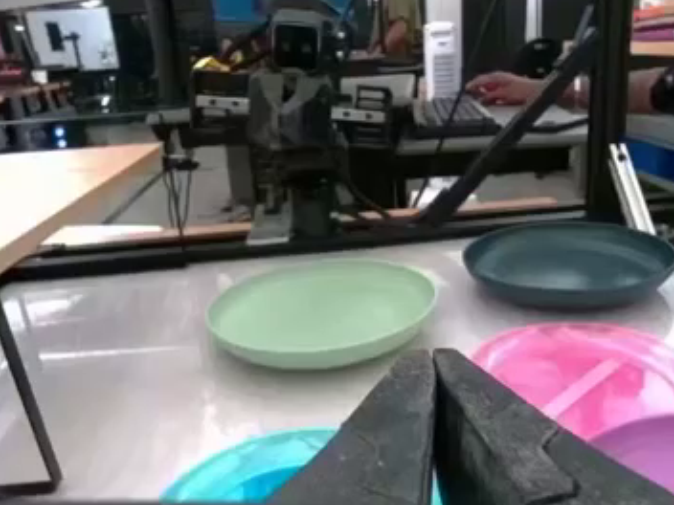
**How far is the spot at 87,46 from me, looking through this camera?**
Around 386.9 centimeters.

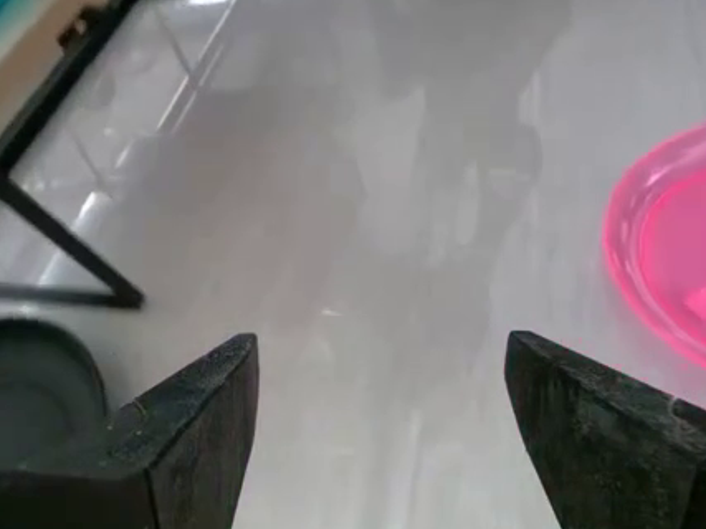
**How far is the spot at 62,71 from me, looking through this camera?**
Around 50.5 centimeters.

